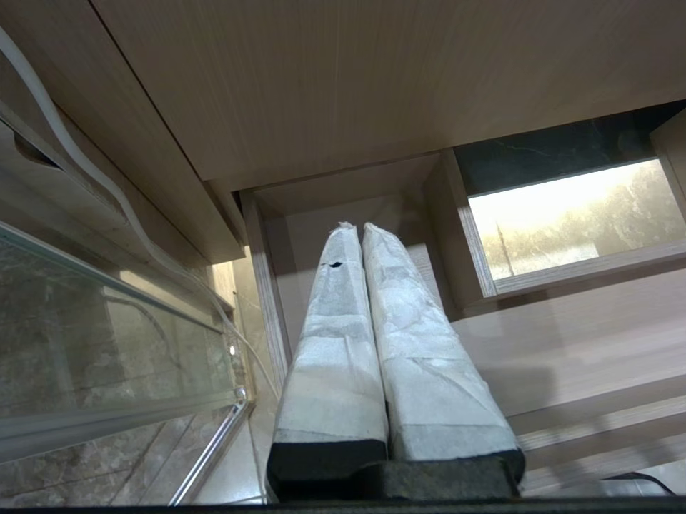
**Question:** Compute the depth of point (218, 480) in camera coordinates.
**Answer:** Around 808 mm

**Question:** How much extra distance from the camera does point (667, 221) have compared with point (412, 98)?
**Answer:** Around 352 mm

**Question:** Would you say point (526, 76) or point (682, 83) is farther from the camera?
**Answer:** Point (682, 83)

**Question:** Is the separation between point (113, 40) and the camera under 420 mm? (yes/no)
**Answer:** Yes

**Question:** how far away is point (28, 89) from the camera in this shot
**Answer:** Around 257 mm

